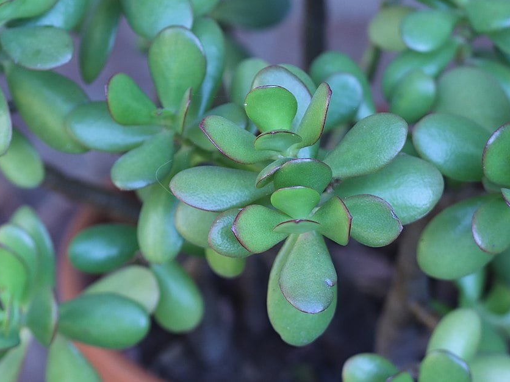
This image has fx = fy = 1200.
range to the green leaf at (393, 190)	42.4 centimetres
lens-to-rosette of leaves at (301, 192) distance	40.2 centimetres
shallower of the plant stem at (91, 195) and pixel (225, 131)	pixel (225, 131)
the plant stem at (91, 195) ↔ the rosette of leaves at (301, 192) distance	19.7 centimetres
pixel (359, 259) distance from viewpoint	71.9 centimetres
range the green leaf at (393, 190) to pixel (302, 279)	4.6 centimetres
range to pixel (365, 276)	71.6 centimetres
